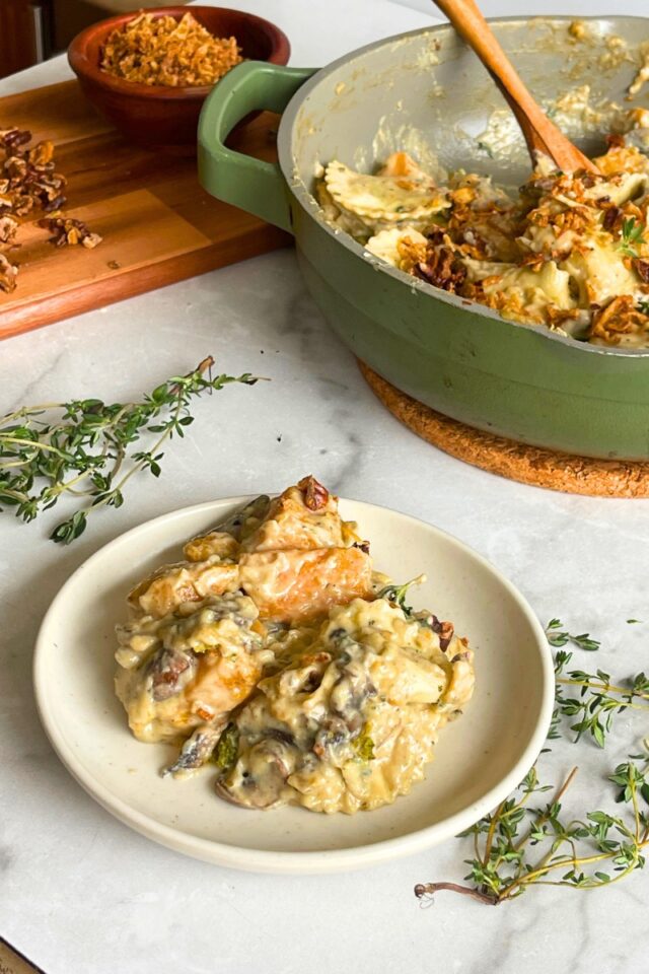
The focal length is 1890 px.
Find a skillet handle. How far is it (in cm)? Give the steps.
Location: (238, 166)
Endpoints: (244, 209), (250, 61)
Size in pixels = sqrt((250 - 244)**2 + (209 - 61)**2) = 148 px
Real size ~ 6.6 cm
Distance = focal length * real size / size in pixels = 1890 * 6.6 / 148 = 84.3 cm
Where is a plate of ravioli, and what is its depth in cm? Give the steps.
Location: (294, 683)
Endpoints: (34, 667), (550, 695)
Size in pixels = sqrt((550 - 34)**2 + (695 - 667)**2) = 517 px
Real size ~ 17.7 cm
Distance = focal length * real size / size in pixels = 1890 * 17.7 / 517 = 64.7 cm
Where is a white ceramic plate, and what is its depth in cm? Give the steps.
Location: (298, 831)
Endpoints: (39, 709), (550, 705)
Size in pixels = sqrt((550 - 39)**2 + (709 - 705)**2) = 511 px
Real size ~ 17.7 cm
Distance = focal length * real size / size in pixels = 1890 * 17.7 / 511 = 65.5 cm
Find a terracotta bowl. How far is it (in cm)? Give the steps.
Location: (163, 100)
Endpoints: (90, 100), (283, 33)
Size in pixels = sqrt((283 - 90)**2 + (100 - 33)**2) = 204 px
Real size ~ 10.6 cm
Distance = focal length * real size / size in pixels = 1890 * 10.6 / 204 = 98.2 cm
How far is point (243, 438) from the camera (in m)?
0.83
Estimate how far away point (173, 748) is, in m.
0.65
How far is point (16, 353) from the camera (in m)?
0.88
